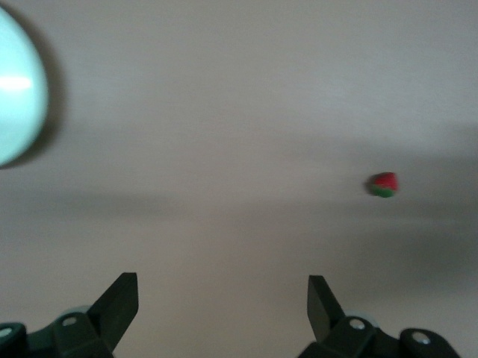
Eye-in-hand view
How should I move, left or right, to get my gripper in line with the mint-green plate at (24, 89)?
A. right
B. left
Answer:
B
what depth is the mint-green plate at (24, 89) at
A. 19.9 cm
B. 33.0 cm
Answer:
B
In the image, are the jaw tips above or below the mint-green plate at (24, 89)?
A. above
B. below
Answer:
B
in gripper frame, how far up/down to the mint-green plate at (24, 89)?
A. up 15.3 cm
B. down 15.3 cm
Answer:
A
